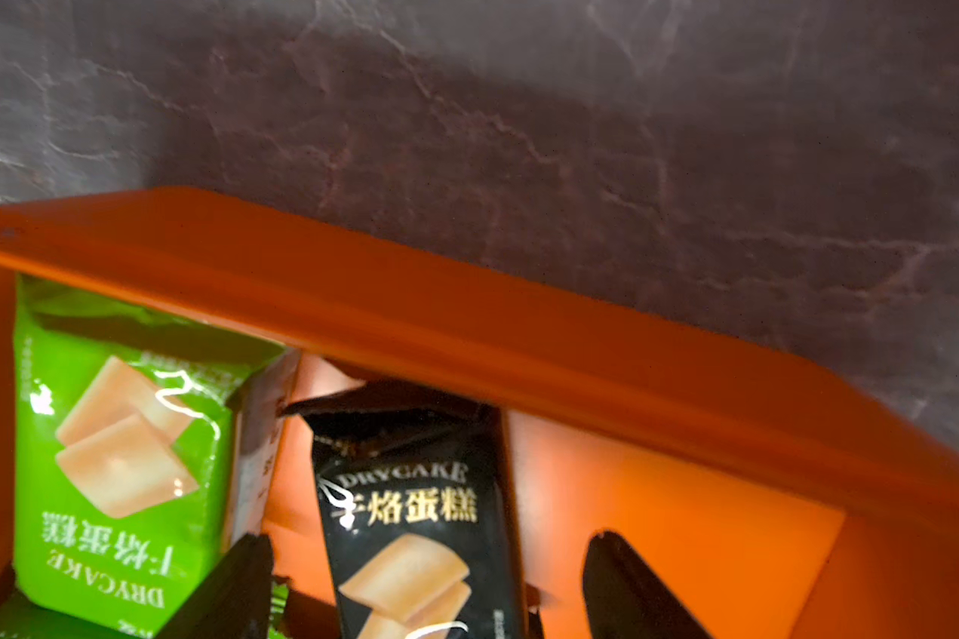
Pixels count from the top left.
Operator: If the photo were rotated a quarter turn counterclockwise, would the green packet at x=152, y=395 end up nearer the bottom or top? Return JSON.
Robot: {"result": "bottom"}
Operator: If this photo were mirrored horizontally, on which side of the green packet at x=152, y=395 would the gripper appear, right or left? Return JSON.
Robot: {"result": "left"}
